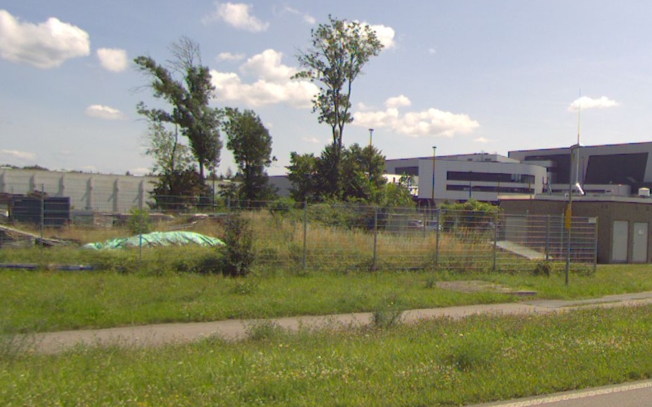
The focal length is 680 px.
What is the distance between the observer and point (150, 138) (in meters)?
80.6

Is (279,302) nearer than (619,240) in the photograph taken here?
Yes

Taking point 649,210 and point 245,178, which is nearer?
point 649,210

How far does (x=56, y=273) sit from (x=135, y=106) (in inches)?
2107

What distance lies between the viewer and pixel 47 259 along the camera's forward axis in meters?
19.8

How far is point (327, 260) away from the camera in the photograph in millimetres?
23194

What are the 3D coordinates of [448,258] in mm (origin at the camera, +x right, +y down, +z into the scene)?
(4518, 1954, 24552)

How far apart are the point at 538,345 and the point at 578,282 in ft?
53.2

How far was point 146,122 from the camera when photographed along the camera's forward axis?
8084cm

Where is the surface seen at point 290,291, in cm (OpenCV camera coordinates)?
(-90, 224, 1815)

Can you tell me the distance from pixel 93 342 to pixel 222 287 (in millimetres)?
7471

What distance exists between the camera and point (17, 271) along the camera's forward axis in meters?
18.9

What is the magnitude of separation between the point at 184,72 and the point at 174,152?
1010cm

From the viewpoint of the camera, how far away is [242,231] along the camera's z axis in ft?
71.2

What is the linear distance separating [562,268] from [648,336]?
19.0 meters

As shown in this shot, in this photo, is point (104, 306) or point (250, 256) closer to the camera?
point (104, 306)

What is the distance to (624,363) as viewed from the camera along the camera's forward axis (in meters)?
6.80

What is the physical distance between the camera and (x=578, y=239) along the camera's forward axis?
35.1 meters

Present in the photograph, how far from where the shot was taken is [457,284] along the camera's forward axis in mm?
20242

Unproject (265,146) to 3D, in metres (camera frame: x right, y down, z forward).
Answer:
(-6.71, -6.25, 79.19)

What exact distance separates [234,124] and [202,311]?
63798 mm

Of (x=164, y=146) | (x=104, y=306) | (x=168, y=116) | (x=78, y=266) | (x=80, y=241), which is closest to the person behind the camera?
(x=104, y=306)

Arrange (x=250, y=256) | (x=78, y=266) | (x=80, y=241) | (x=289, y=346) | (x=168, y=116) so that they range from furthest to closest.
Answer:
(x=168, y=116) → (x=80, y=241) → (x=250, y=256) → (x=78, y=266) → (x=289, y=346)
